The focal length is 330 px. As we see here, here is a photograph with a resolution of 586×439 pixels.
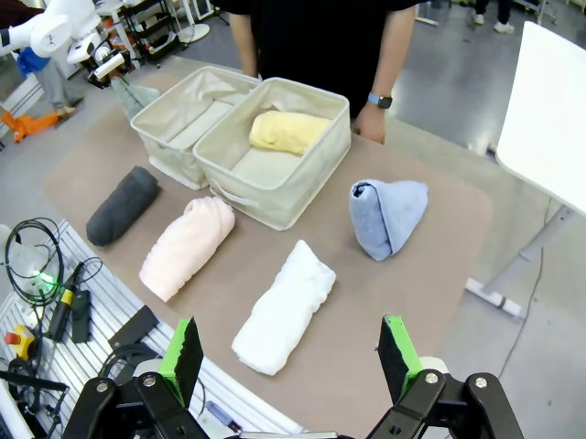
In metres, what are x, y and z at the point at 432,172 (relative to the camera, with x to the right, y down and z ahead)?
(0.313, -0.122, 0.700)

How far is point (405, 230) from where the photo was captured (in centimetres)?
58.2

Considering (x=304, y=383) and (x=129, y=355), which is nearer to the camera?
(x=304, y=383)

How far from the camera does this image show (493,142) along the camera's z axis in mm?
1885

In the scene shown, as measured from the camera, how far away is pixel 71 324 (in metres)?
0.763

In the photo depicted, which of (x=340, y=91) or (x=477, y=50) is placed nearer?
(x=340, y=91)

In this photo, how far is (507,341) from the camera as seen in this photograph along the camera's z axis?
50.81 inches

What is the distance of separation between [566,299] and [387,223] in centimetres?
157.5

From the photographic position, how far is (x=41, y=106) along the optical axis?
2770 mm

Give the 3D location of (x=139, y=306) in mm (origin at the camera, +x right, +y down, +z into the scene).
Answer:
(-394, 205, 777)

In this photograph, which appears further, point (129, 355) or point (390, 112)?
point (390, 112)

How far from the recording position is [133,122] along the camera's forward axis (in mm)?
715

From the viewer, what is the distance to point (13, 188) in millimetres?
2188

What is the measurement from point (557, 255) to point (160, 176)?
1.951 m

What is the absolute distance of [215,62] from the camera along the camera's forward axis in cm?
259.6

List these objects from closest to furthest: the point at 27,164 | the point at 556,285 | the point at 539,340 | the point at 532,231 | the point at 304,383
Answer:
1. the point at 304,383
2. the point at 539,340
3. the point at 556,285
4. the point at 532,231
5. the point at 27,164

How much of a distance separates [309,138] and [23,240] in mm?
2197

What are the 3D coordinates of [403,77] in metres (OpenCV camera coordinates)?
(0.837, -1.139, 2.272)

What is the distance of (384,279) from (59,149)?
9.483ft

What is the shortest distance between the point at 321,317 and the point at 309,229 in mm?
182

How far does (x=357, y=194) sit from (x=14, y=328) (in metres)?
1.077

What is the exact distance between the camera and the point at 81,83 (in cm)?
285.9

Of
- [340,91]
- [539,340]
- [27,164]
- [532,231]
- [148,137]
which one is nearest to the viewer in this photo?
[148,137]
